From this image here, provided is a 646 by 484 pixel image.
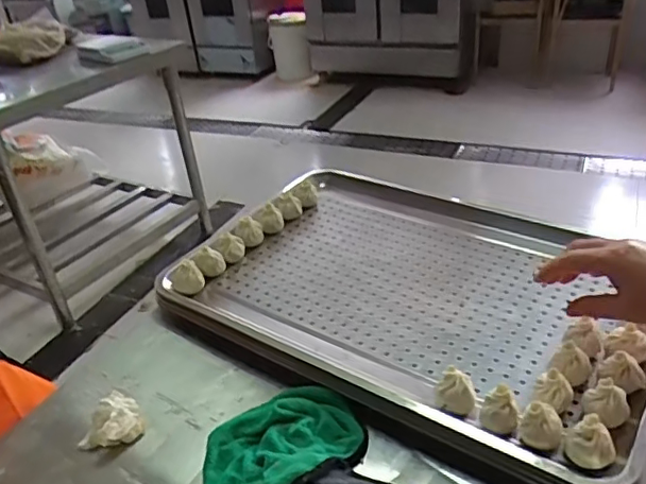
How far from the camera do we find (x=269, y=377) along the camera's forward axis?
0.686 m

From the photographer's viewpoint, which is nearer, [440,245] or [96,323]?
[440,245]

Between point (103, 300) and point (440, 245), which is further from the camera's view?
point (103, 300)

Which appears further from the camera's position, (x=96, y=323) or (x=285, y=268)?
(x=96, y=323)

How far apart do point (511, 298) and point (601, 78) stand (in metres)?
2.271

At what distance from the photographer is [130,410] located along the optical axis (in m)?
0.616

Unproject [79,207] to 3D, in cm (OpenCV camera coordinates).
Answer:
(-110.2, -15.6, 267.4)

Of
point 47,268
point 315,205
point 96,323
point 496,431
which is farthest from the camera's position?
point 96,323

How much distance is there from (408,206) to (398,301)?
223 mm

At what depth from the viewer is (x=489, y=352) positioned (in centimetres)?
64.9

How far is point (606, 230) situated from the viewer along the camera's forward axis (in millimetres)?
2386

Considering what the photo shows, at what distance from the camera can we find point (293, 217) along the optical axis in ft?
2.993

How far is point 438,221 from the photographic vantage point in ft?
2.912

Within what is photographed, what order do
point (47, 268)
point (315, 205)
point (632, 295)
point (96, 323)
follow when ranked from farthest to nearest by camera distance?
point (96, 323), point (47, 268), point (315, 205), point (632, 295)

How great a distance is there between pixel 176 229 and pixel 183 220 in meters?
0.070

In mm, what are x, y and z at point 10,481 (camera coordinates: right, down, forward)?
(-307, 235, 581)

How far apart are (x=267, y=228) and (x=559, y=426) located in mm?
494

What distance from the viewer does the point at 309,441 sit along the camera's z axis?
567 mm

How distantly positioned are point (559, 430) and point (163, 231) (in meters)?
2.032

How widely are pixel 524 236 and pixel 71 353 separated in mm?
1652

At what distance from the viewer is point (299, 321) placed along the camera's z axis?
0.722 metres

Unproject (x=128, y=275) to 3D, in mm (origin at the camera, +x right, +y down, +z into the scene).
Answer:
(-704, 121, 2137)

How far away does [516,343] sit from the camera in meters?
0.658
